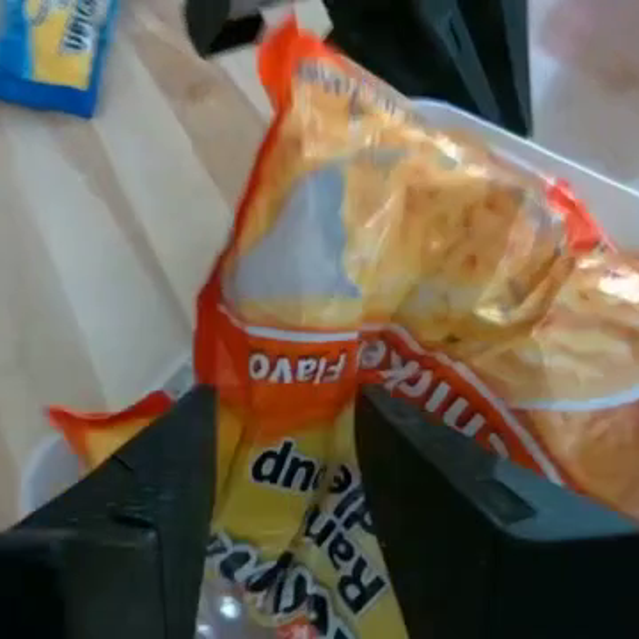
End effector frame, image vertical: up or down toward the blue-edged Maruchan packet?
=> Up
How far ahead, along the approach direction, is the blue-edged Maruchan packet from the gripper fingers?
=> About 256 millimetres
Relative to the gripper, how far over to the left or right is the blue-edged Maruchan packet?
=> 142 millimetres left
